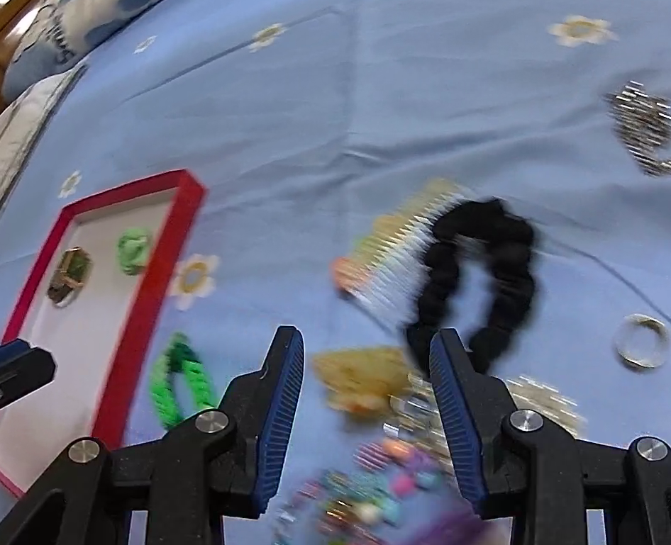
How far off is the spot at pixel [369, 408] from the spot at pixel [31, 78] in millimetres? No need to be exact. About 1120 mm
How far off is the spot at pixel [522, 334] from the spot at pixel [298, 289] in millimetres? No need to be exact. About 127 mm
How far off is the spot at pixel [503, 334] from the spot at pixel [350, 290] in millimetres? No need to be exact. About 86 mm
